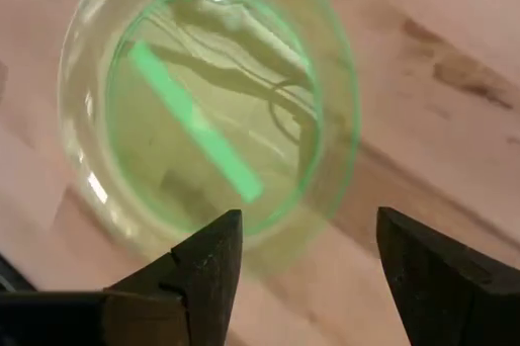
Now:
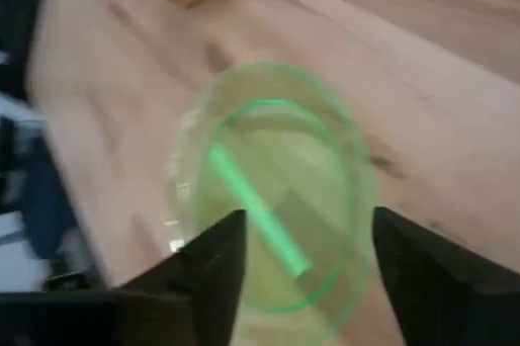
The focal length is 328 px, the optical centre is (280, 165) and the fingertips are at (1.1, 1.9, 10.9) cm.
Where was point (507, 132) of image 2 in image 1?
out of view
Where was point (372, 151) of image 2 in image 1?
[472, 77]
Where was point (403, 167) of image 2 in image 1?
[512, 97]
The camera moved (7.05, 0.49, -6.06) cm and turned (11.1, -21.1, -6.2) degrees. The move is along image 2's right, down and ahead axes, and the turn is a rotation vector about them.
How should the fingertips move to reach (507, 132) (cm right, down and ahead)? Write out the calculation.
In image 1: out of view, so can't triangulate
Depth ≈ 11.8 cm
Right of the camera = (x - centre x) * depth / focal length = (507 - 280) * 11.8 / 328 = 8.2 cm
Down from the camera = (y - centre y) * depth / focal length = (132 - 165) * 11.8 / 328 = -1.2 cm
From the fingertips = (right, down, depth) - fingertips = (8.2, -1.2, 11.8) - (1.1, 1.9, 10.9) = (7.1, -3.1, 0.9) cm
Is that point where the fingertips would close? no
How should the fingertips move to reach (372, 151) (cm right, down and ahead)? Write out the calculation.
In image 1: (472, 77)
Lens distortion: small
Without the rotation = (472, 77) rotated by (-11.1, 21.1, 6.2) degrees = (688, 159)
Disparity in x = 688 - 372 = 316 px
Pixels from centre = 688 - 280 = 408 px
Depth = (focal length * move right - pixels from centre * move ahead) / disparity = (328 * 7.05 - 408 * (-6.06)) / 316 = (2312.4 - (-2472.48)) / 316 = 4784.88 / 316 = 15.1 cm
Right of the camera = (x - centre x) * depth / focal length = (372 - 280) * 15.1 / 328 = 4.2 cm
Down from the camera = (y - centre y) * depth / focal length = (151 - 165) * 15.1 / 328 = -0.6 cm
From the fingertips = (right, down, depth) - fingertips = (4.2, -0.6, 15.1) - (1.1, 1.9, 10.9) = (3.1, -2.5, 4.2) cm
Is that point where the fingertips would close? no
